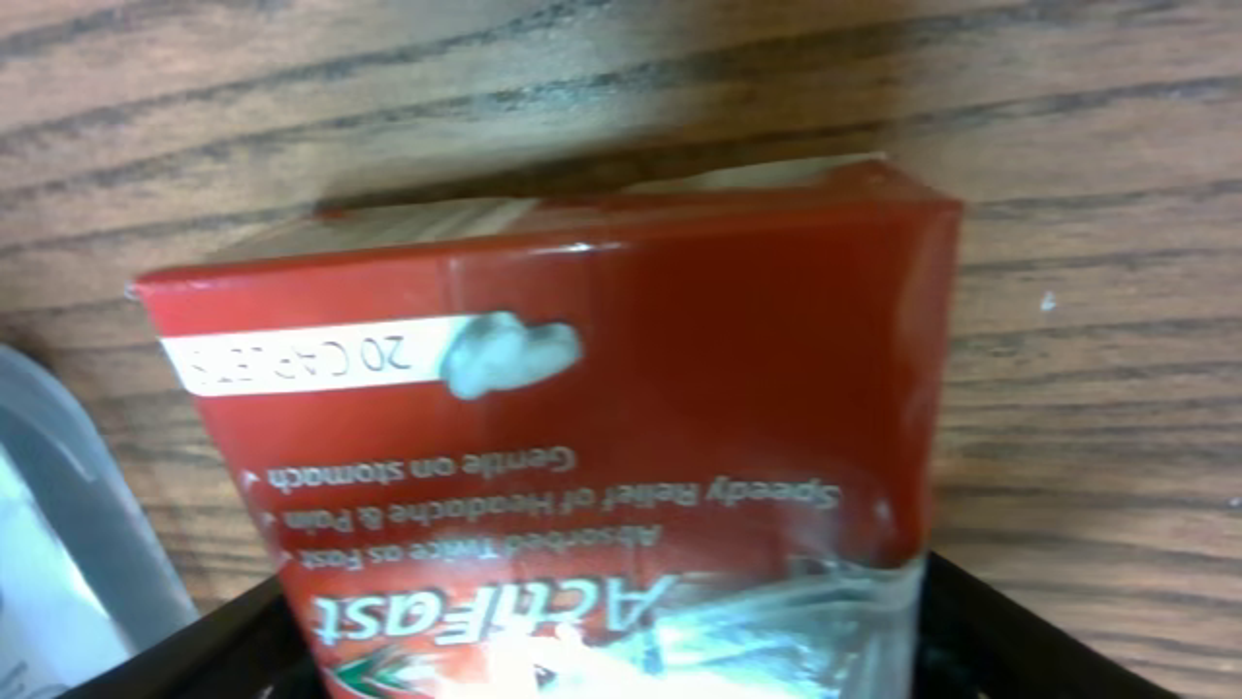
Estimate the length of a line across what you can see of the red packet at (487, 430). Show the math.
Physical span ≈ 6.6 cm
Endpoints: (210, 430), (932, 430)
Span in the image = 932 − 210 = 722 px
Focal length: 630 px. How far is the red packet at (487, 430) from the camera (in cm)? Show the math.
Distance from the camera = focal length × physical span / span in the image = 630 × 6.6 / 722 = 5.8 cm
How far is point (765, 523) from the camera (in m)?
0.058
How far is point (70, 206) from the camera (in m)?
0.086
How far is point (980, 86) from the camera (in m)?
0.067
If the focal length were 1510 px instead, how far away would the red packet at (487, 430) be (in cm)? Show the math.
Distance from the camera = focal length × physical span / span in the image = 1510 × 6.6 / 722 = 13.8 cm
